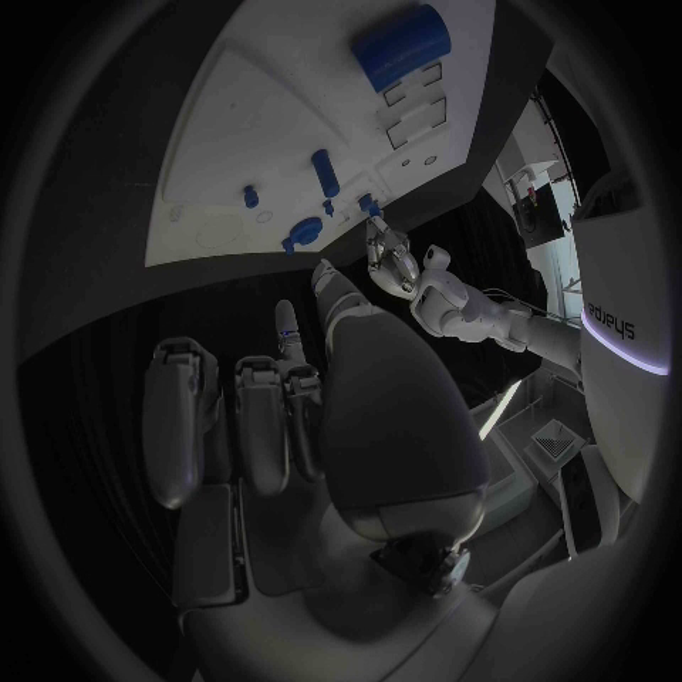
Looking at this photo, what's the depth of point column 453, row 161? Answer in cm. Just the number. 25
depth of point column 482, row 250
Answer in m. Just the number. 1.09
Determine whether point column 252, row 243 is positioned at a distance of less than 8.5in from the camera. No.
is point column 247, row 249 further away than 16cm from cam Yes.
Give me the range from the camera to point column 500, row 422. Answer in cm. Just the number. 184
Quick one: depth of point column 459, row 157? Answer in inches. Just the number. 9
